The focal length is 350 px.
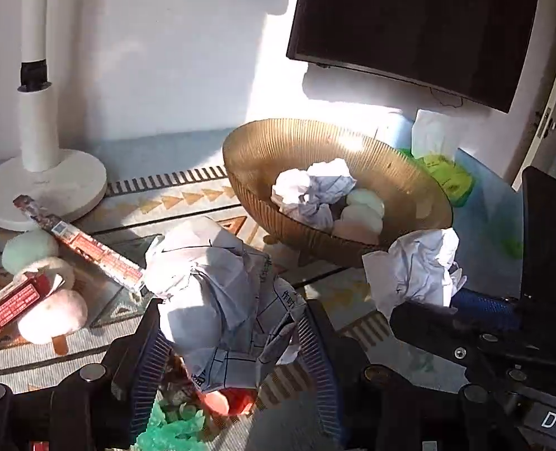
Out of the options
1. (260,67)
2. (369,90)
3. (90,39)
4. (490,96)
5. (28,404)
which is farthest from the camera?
(490,96)

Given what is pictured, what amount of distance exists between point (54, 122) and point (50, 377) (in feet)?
0.93

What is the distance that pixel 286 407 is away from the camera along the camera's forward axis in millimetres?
217

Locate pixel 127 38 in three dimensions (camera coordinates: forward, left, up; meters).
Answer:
(0.368, 0.188, 0.245)

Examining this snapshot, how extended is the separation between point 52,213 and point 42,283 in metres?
0.12

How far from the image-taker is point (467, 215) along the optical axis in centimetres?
53.3

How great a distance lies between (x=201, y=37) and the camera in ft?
1.39

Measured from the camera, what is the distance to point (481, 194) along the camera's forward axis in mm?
539

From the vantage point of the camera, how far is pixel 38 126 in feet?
0.98

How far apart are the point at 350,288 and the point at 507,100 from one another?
3.258ft

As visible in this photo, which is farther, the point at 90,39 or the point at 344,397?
the point at 90,39

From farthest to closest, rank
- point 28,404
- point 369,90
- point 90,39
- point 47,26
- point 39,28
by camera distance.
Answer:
point 369,90 > point 90,39 > point 47,26 > point 39,28 > point 28,404

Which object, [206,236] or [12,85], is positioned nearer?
[206,236]

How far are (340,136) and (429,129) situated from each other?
0.16 metres

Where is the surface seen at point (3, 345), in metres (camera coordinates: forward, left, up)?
(0.182, 0.198, -0.091)

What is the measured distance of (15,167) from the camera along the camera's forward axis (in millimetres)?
322

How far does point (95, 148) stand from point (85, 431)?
449 mm

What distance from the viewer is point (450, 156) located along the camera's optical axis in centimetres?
54.7

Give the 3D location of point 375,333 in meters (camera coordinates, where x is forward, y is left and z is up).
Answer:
(0.288, -0.089, -0.096)

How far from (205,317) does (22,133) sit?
349 millimetres

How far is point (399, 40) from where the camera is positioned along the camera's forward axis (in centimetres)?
48.6

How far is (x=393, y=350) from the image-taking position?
10.91 inches

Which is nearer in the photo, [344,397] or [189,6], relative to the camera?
[344,397]
